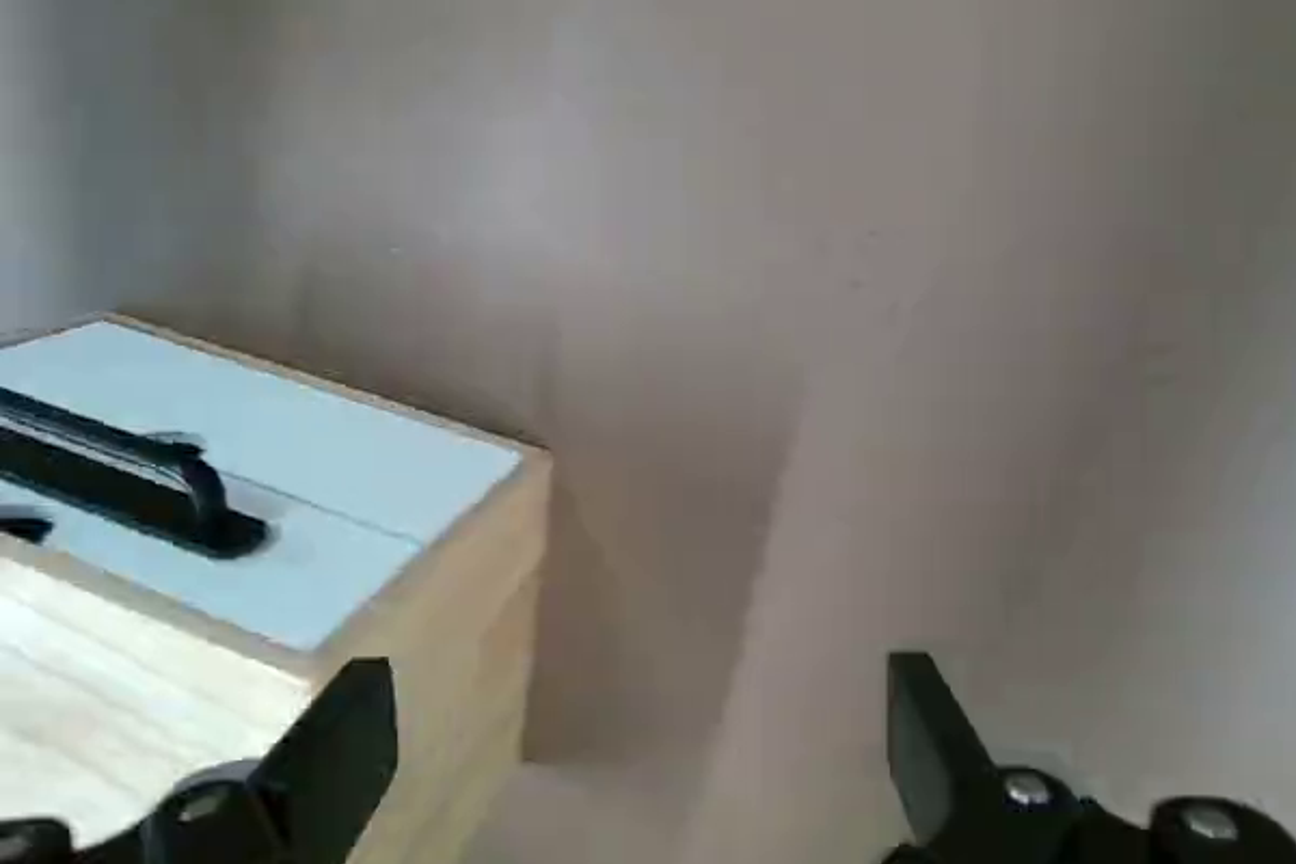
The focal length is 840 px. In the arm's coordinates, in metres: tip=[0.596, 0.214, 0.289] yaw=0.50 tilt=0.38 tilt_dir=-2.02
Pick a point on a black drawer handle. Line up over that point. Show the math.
Black drawer handle: at (189, 515)
Where the gripper would land: (859, 295)
Offset right in the image ≈ -0.275 m
Offset up in the image ≈ -0.082 m
Image right, in the arm's axes = (cos(yaw), sin(yaw)) = (cos(0.50), sin(0.50)) = (0.878, 0.479)
Image up, in the arm's axes = (-sin(yaw), cos(yaw)) = (-0.479, 0.878)
Move = offset right × image right + offset up × image up = -0.275 × (0.878, 0.479) + (-0.082) × (-0.479, 0.878) = (-0.202, -0.204) m
New position = tip + move = (0.596, 0.214) + (-0.202, -0.204) = (0.394, 0.010) m
Length of the move = √((-0.202)² + (-0.204)²) = 0.287 m
Lined up to begin with (within 0.02 m)? 0.287 ≥ 0.02, so no
